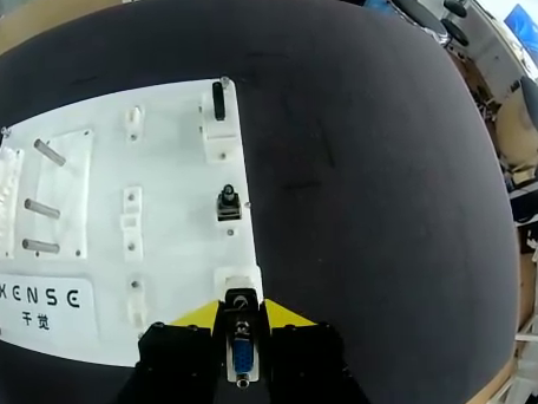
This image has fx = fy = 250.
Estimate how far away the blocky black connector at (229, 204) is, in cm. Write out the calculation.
Physical size ≈ 2.5 cm
Edges: (229, 184), (229, 220)
Size in the image = 220 - 184 = 36 px
Depth = focal length · physical size / size in the image = 250 · 2.5 / 36 = 17.4 cm
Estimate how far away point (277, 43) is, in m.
0.249
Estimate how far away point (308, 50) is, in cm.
25.2
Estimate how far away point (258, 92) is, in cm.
22.9
